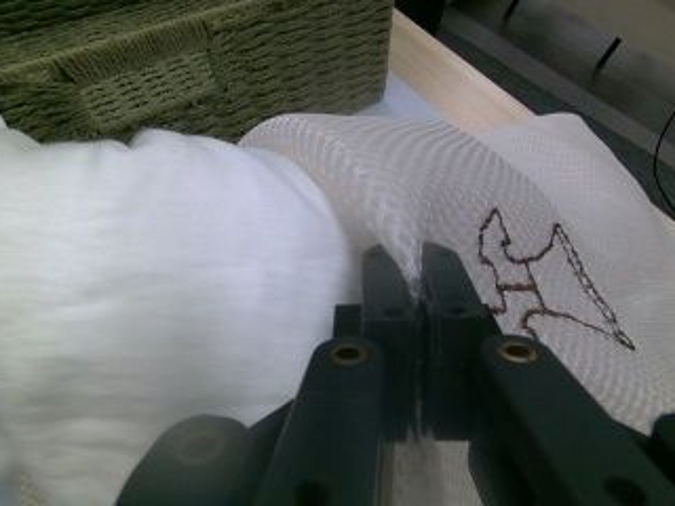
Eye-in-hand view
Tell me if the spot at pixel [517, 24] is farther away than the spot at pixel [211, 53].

yes

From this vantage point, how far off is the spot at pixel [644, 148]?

1.267 m

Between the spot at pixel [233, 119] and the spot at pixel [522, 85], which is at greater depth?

the spot at pixel [522, 85]

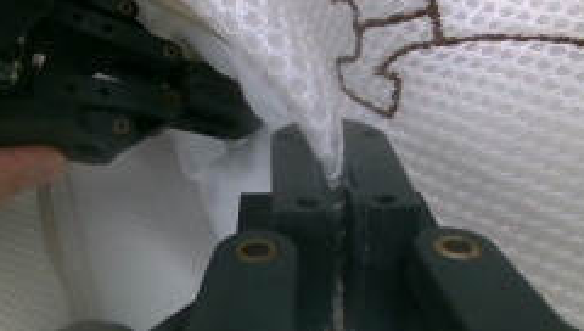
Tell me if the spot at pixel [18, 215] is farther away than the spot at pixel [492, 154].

yes

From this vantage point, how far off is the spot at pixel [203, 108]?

0.189 m

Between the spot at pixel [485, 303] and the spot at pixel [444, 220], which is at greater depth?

the spot at pixel [444, 220]

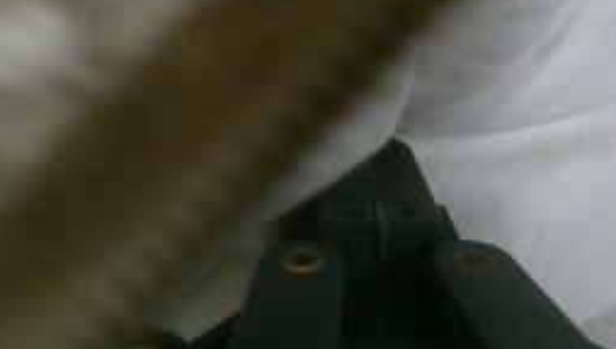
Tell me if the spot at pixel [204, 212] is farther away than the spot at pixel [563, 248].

no

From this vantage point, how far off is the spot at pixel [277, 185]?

0.116 m

